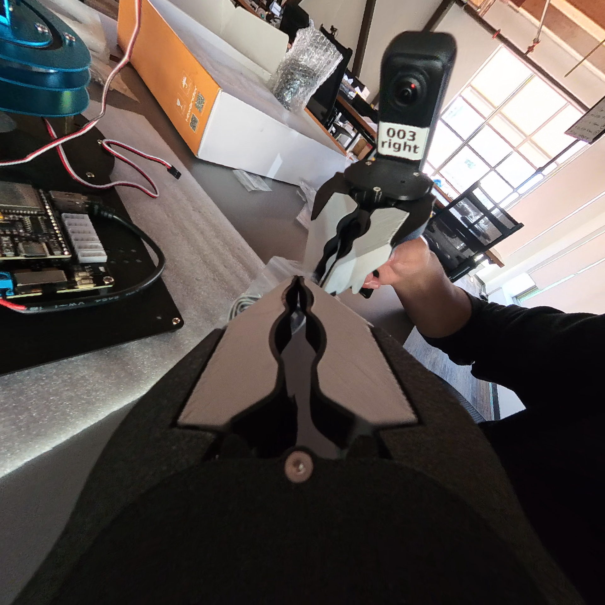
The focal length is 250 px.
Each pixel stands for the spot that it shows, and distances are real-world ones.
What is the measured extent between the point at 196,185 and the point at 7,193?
0.625 ft

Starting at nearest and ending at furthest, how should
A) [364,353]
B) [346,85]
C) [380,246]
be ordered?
1. [364,353]
2. [380,246]
3. [346,85]

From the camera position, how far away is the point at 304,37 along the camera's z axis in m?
0.528

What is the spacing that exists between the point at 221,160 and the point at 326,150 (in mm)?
204

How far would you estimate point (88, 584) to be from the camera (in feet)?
0.124

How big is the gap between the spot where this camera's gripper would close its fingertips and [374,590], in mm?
129

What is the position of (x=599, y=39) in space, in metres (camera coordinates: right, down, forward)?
(4.049, -3.577, 3.457)

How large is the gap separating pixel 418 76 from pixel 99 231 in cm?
24.1

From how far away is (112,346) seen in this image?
147 mm

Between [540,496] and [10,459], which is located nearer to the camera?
[10,459]

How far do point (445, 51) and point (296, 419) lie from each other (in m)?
0.264

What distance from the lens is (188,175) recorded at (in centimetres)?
30.1

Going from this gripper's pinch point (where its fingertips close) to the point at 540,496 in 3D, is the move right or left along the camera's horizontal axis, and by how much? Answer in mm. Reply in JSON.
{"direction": "right", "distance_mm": 210}

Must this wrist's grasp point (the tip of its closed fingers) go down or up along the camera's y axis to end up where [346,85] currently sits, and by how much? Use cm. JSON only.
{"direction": "up", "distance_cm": 199.7}

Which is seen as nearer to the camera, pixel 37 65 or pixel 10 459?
pixel 10 459

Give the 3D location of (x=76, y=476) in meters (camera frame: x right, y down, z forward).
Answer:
(-0.105, 0.081, 0.118)

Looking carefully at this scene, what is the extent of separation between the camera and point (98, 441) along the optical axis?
129mm

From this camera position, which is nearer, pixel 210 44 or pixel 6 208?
pixel 6 208

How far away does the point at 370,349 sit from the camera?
0.086 m

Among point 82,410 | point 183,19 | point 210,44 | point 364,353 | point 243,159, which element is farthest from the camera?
point 210,44

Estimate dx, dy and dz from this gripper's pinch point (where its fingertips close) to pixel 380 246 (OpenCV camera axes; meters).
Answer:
(0.052, -0.023, 0.018)

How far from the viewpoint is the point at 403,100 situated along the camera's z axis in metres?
0.181

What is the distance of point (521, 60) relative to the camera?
4.260 meters

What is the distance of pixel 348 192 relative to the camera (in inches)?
8.33

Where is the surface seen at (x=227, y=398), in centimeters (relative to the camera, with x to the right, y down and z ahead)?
(-2.0, 2.6, 6.9)

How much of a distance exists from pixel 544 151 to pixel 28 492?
268.78 inches

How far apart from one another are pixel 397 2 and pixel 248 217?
7505 millimetres
